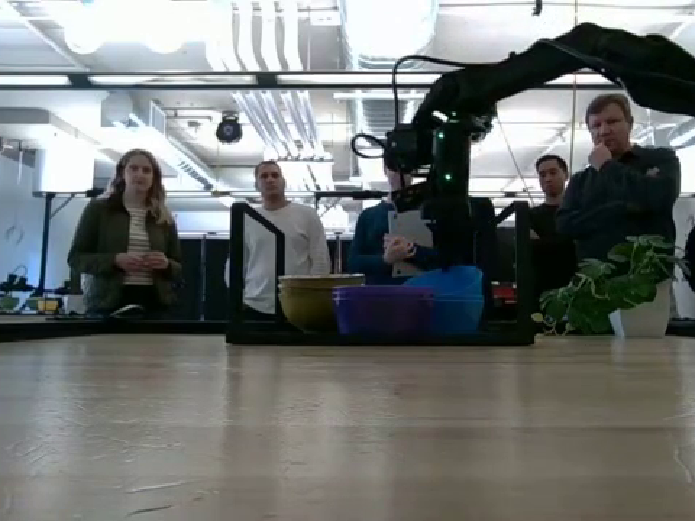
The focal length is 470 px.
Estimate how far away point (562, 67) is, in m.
0.585
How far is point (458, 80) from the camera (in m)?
0.659
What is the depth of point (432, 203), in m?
0.613
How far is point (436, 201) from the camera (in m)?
0.614
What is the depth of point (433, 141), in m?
0.682
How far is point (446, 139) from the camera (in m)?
0.668
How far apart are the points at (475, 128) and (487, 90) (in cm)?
5.1
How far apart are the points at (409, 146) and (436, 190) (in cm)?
8.4
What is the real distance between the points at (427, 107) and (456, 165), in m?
0.093
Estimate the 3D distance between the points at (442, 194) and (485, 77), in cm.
16.8
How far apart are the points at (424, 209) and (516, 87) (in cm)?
20.6
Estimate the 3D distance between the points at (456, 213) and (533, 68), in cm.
20.6
